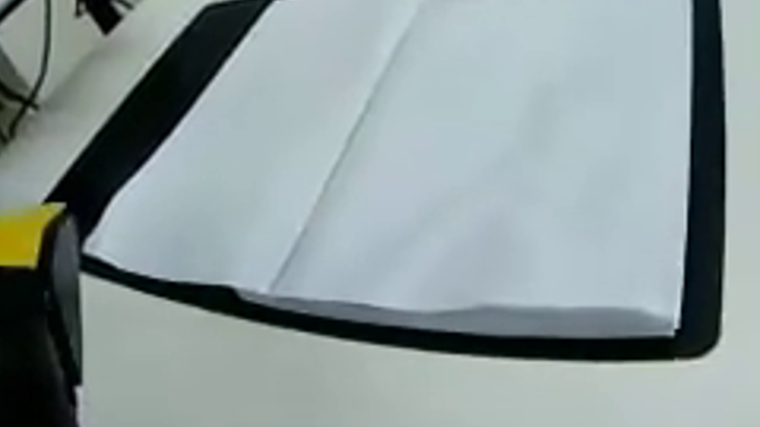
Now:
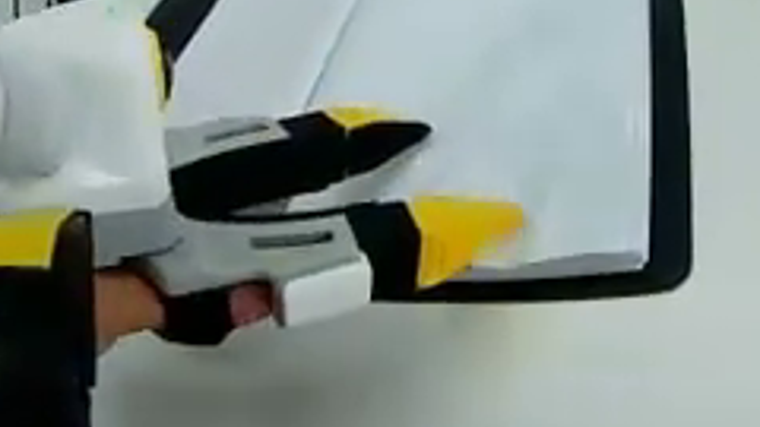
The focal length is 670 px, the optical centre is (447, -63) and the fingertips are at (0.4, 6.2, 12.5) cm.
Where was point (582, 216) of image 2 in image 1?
[616, 272]
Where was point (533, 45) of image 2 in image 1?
[575, 102]
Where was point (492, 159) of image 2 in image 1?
[529, 214]
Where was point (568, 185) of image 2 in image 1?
[603, 241]
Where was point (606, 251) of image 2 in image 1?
[638, 308]
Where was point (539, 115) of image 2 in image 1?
[578, 174]
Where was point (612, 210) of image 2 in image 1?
[645, 271]
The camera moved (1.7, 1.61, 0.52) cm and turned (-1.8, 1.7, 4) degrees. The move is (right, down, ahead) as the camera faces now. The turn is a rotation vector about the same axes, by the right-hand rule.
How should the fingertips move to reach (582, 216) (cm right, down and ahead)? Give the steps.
Match in image 1: (616, 272)
Lens distortion: too large to triangulate
Depth ≈ 22.3 cm
Right of the camera ≈ 4.9 cm
Down from the camera ≈ 10.0 cm
Offset = (right, down, depth) − fingertips = (4.9, 10.0, 22.3) − (0.4, 6.2, 12.5) = (4.5, 3.8, 9.8) cm
Between the fingers? no
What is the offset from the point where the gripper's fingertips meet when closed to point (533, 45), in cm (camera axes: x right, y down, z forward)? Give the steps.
Match in image 1: (575, 102)
Lens distortion: too large to triangulate
Depth ≈ 31.8 cm
Right of the camera = (x − centre x) × depth ÷ focal length = (533 − 447) × 31.8 ÷ 670 = 4.1 cm
Down from the camera = (y − centre y) × depth ÷ focal length = (45 − (-63)) × 31.8 ÷ 670 = 5.1 cm
Offset = (right, down, depth) − fingertips = (4.1, 5.1, 31.8) − (0.4, 6.2, 12.5) = (3.7, -1.1, 19.3) cm
Between the fingers? no
